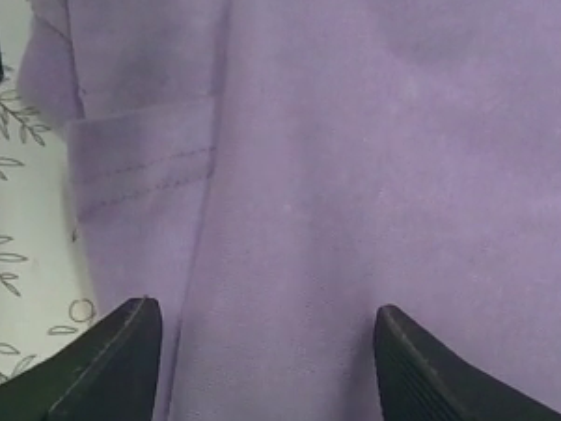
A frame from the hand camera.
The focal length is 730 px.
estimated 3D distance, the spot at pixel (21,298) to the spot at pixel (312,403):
8 centimeters
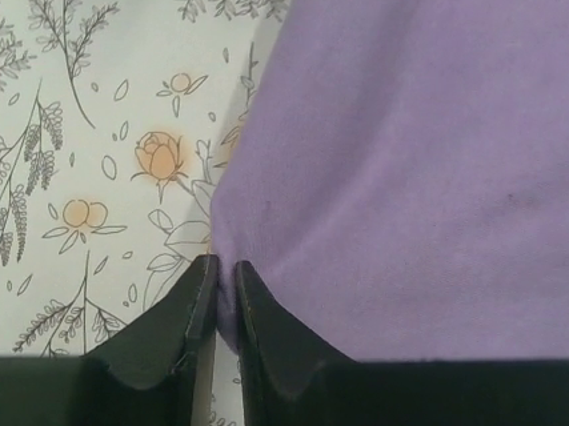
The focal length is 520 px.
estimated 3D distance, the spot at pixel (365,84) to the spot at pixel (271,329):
12 centimeters
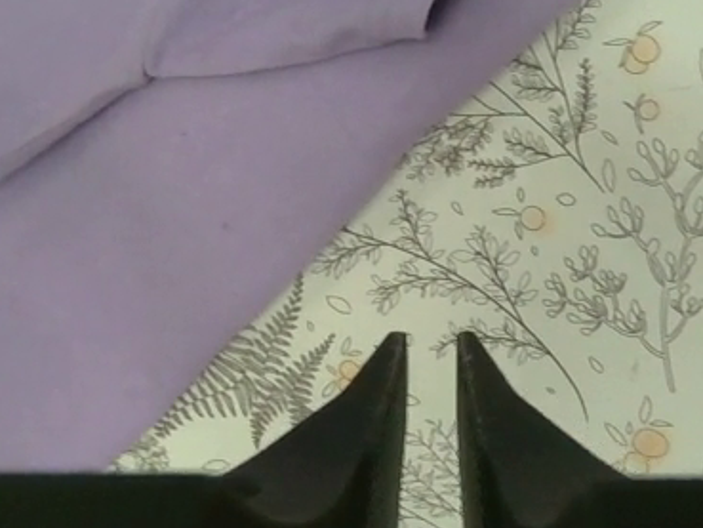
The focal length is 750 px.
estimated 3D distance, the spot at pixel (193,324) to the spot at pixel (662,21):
21 centimeters
